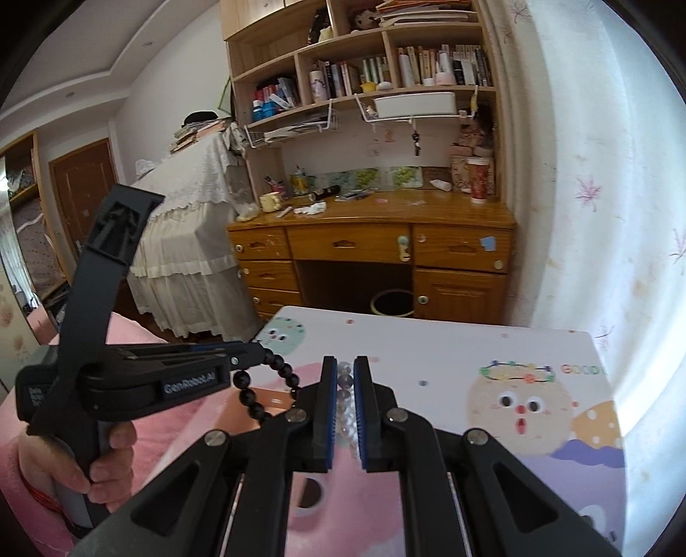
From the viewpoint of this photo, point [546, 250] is 424mm away.
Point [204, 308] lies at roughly 1414mm from the camera.
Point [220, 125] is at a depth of 1058mm.
